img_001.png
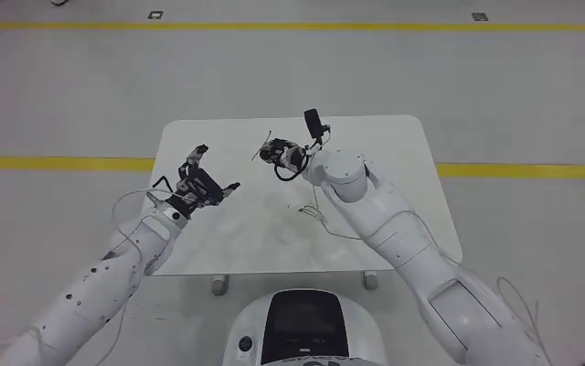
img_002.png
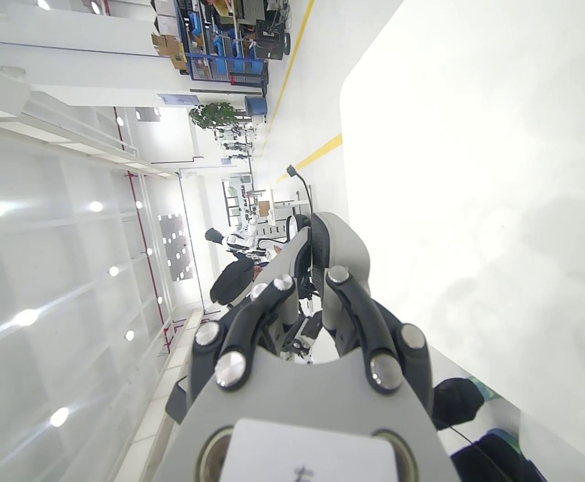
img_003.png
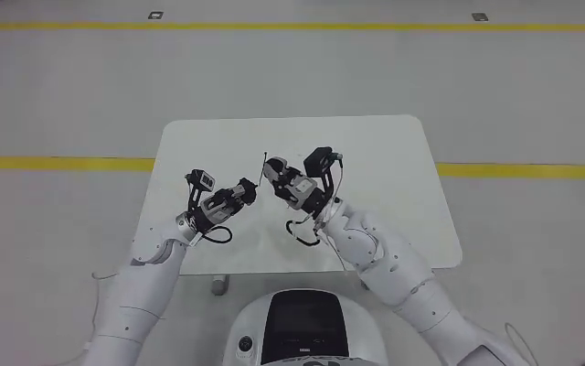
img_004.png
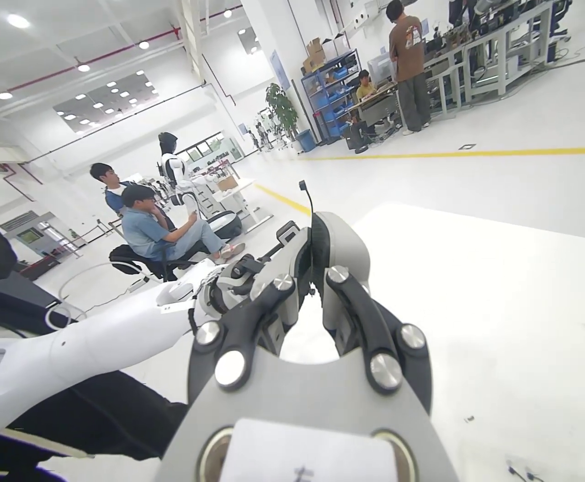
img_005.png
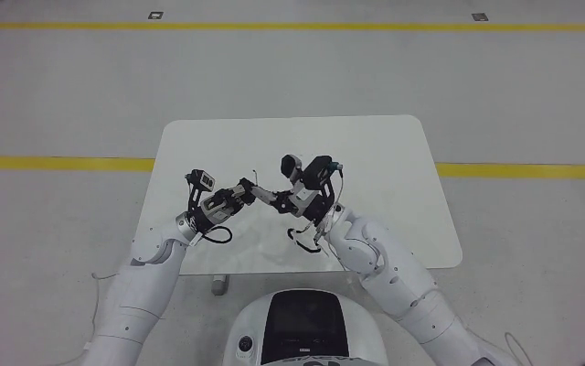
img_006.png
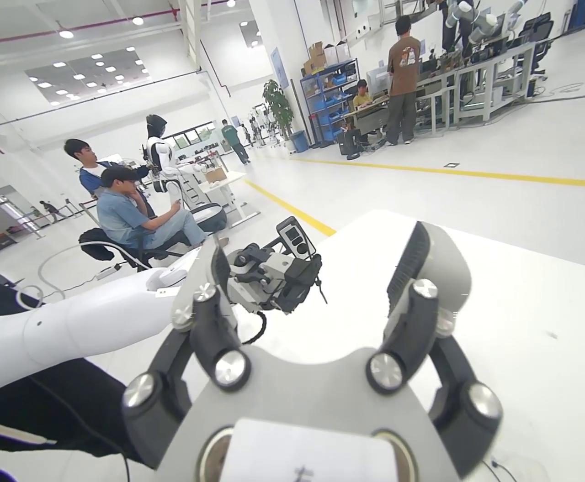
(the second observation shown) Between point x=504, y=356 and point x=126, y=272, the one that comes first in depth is point x=504, y=356.
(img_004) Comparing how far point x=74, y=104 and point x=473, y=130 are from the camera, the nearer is point x=473, y=130.
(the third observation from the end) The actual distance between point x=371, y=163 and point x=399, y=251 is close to 2.81 meters.
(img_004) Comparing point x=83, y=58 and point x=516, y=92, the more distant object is point x=83, y=58.
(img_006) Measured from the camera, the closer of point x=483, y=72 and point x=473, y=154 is point x=473, y=154.
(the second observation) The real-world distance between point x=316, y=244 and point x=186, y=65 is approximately 5.53 meters.
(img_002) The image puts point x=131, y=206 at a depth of 5.60 meters.
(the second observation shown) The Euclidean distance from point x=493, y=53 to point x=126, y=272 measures 6.69 meters.
